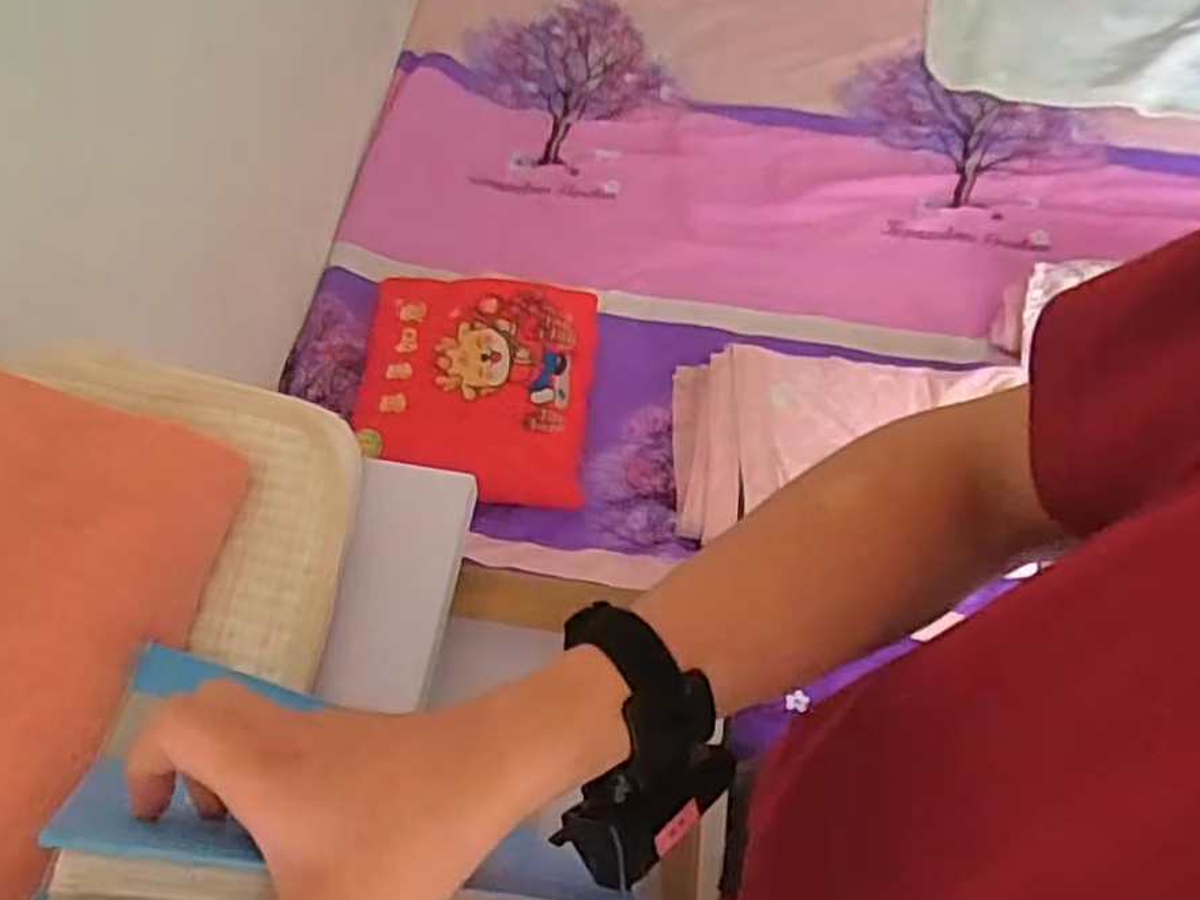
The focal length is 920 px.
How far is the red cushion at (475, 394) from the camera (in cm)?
118.9
